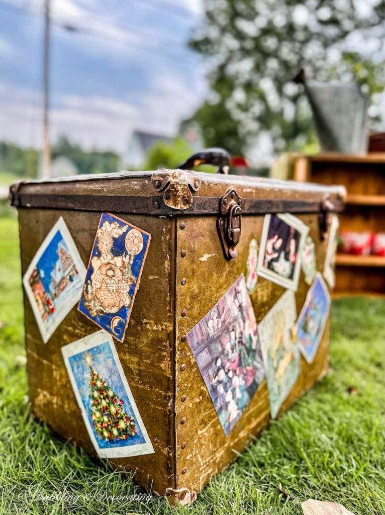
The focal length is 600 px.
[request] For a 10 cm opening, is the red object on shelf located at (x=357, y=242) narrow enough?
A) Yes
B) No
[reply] A)
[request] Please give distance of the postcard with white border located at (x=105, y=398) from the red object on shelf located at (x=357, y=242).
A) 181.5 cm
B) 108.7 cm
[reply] B)
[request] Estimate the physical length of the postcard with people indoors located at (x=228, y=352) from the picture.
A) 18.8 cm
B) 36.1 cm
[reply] A)
